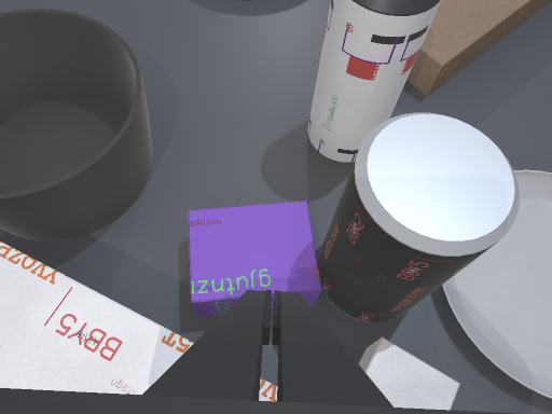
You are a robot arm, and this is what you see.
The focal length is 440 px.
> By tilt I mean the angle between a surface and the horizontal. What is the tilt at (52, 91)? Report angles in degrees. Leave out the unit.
83
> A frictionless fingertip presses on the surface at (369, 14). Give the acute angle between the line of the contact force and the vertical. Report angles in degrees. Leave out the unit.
89
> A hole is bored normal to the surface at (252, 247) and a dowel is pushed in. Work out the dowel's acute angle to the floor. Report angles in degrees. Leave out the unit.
90
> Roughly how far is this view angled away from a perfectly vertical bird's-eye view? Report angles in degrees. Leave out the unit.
27
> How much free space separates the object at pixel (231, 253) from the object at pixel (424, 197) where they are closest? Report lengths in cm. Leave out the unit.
0.5
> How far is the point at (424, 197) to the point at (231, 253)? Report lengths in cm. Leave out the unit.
11.7
